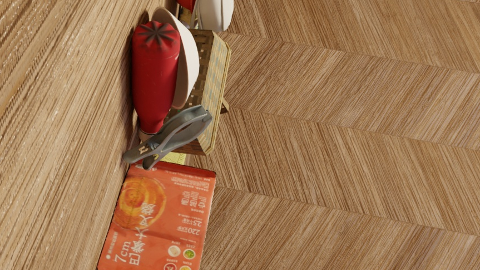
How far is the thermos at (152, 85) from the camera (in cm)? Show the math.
Edge pixels: (154, 20), (148, 136)
Actual size across the view: about 19.1 cm
Apparent size = sqrt((154 - 148)^2 + (136 - 20)^2) = 116 px
Focal length: about 510 px
Distance from the camera = focal length * actual size / apparent size = 510 * 19.1 / 116 = 84.0 cm
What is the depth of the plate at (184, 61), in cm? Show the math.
Edge pixels: (160, 6), (184, 105)
Actual size across the view: about 17.2 cm
Apparent size = sqrt((184 - 160)^2 + (105 - 6)^2) = 102 px
Distance from the camera = focal length * actual size / apparent size = 510 * 17.2 / 102 = 86.0 cm
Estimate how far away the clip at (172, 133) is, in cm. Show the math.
Edge pixels: (129, 164), (204, 107)
Actual size across the view: about 16.0 cm
Apparent size = sqrt((204 - 129)^2 + (164 - 107)^2) = 94 px
Distance from the camera = focal length * actual size / apparent size = 510 * 16.0 / 94 = 86.8 cm
